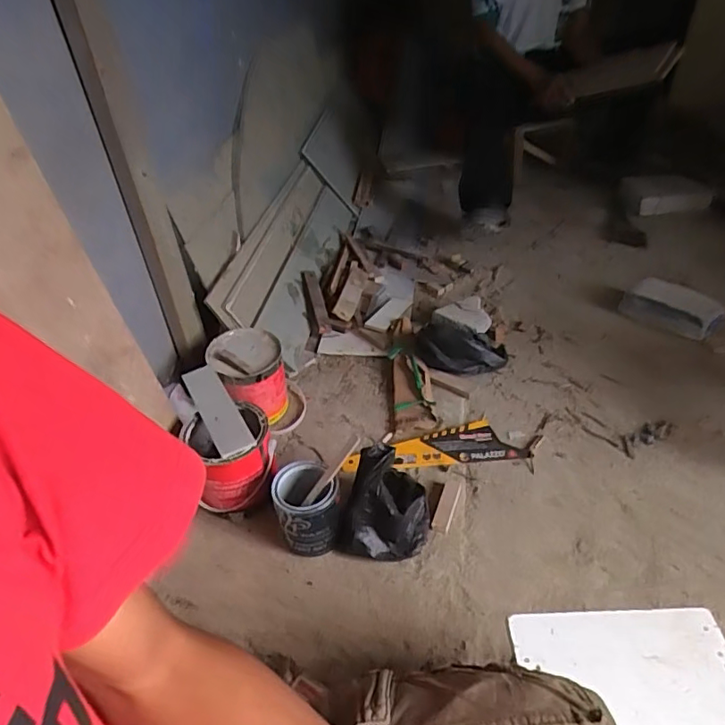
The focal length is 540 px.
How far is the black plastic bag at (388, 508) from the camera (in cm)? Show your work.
Edges: (382, 440), (382, 562)
Actual size ≈ 20.4 cm
Size in the image = 562 - 440 = 122 px
Depth = focal length × actual size / size in the image = 540 × 20.4 / 122 = 90.3 cm
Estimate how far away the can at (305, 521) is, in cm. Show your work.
Edges: (305, 460), (305, 556)
Actual size ≈ 16.2 cm
Size in the image = 556 - 460 = 96 px
Depth = focal length × actual size / size in the image = 540 × 16.2 / 96 = 91.1 cm
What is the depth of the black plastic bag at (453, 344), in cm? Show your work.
Edges: (408, 334), (505, 366)
Actual size ≈ 23.5 cm
Size in the image = √((505 - 408)² + (366 - 334)²) = 102 px
Depth = focal length × actual size / size in the image = 540 × 23.5 / 102 = 124.4 cm
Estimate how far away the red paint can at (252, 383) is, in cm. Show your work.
Edges: (269, 332), (270, 426)
Actual size ≈ 19.9 cm
Size in the image = √((270 - 269)² + (426 - 332)²) = 94 px
Depth = focal length × actual size / size in the image = 540 × 19.9 / 94 = 114.3 cm
